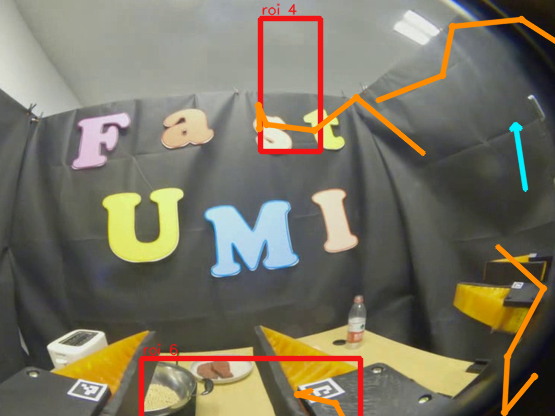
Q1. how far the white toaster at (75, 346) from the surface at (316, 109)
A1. The distance is about 63.8 in.

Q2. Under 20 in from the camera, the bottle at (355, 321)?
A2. No

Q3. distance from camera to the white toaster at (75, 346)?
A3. Roughly 14.3 in from the viewpoint.

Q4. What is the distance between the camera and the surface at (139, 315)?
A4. Roughly 28.6 in.

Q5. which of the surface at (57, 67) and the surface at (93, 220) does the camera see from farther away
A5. The farther one is the surface at (57, 67).

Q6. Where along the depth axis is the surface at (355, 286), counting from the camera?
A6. Looks like 40.6 in.

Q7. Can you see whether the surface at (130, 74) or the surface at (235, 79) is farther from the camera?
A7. The surface at (235, 79), it's more distant.

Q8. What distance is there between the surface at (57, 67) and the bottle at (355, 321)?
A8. About 129.0 in.

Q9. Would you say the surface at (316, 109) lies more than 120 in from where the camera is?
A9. No

